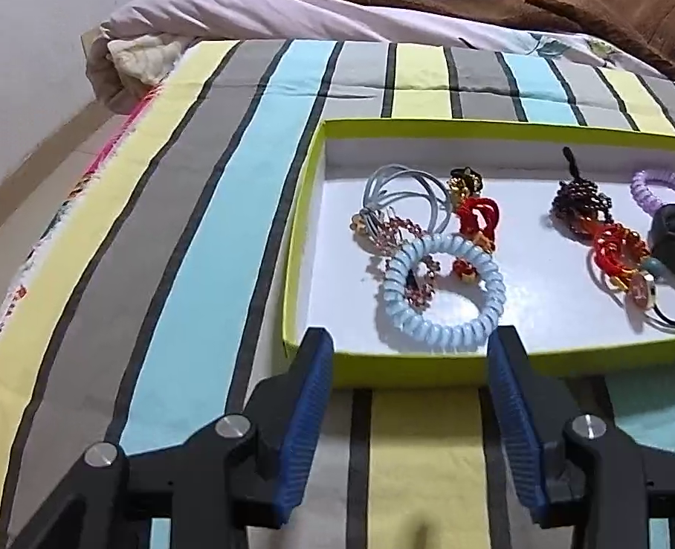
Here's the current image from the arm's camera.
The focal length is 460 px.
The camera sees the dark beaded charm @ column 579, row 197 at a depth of 8.7 inches.
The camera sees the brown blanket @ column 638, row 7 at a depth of 20.2 inches.
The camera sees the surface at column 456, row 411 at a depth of 6.9 inches.
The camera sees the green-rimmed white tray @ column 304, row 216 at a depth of 8.5 inches.
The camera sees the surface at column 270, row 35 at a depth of 21.7 inches.
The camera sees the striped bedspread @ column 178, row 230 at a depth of 9.8 inches.
